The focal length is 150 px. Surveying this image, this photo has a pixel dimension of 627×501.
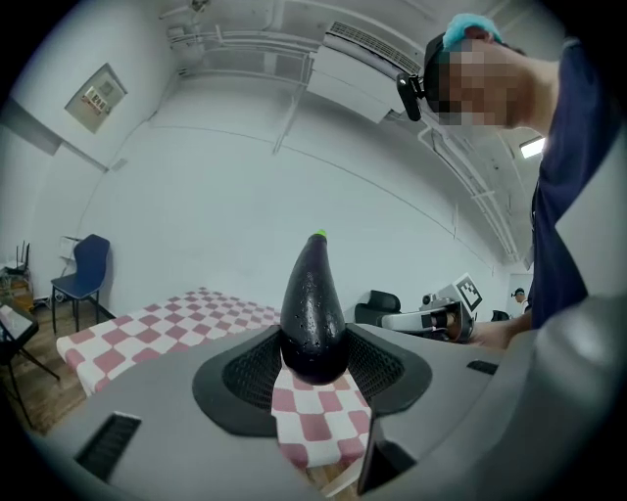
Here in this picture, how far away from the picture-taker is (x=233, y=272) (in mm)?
1048

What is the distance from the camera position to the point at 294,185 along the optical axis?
1.191 meters

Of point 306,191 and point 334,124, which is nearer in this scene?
point 306,191

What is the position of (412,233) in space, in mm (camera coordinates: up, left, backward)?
(199, -1113, -1459)

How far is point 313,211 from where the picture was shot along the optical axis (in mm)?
1212

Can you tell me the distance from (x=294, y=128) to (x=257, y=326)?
5.654ft

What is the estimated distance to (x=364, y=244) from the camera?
130.4cm

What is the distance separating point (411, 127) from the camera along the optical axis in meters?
1.412

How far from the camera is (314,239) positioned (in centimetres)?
15.2

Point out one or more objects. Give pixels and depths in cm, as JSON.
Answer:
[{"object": "eggplant", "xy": [313, 312], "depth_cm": 9.6}]

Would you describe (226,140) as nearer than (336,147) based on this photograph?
Yes

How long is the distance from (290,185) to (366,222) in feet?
2.517

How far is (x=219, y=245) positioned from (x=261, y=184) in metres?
0.595

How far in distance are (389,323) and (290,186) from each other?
1.228 meters

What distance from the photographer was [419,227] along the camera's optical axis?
1492 mm

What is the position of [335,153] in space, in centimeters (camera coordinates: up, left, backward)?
(98.1, -22.4, -130.5)

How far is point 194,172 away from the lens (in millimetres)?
995

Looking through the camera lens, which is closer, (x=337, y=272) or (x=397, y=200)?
(x=337, y=272)
